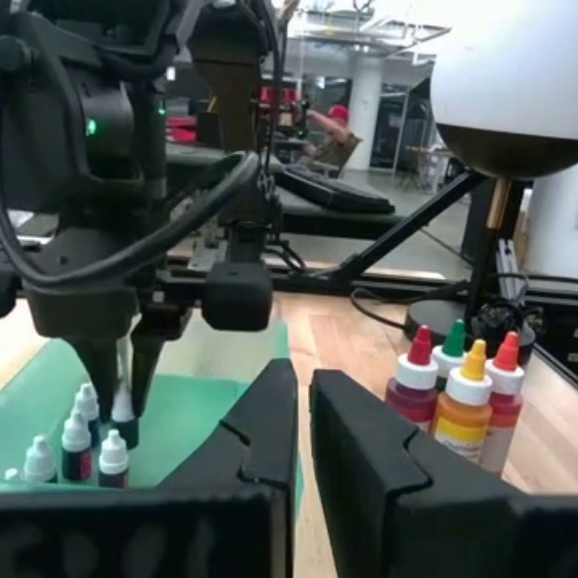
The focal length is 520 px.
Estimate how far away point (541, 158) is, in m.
0.656
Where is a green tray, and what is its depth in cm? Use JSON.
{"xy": [212, 362], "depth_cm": 59.4}
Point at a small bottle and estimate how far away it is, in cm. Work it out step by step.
Position in the image: (411, 394)
Edges: (394, 377), (436, 379)
Size in the image = sqrt((436 - 394)**2 + (379 - 377)**2) = 42 px
Physical size ~ 2.9 cm
Distance from the camera = focal length * physical size / size in the image = 520 * 2.9 / 42 = 35.9 cm
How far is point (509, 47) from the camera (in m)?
0.611
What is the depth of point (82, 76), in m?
0.222
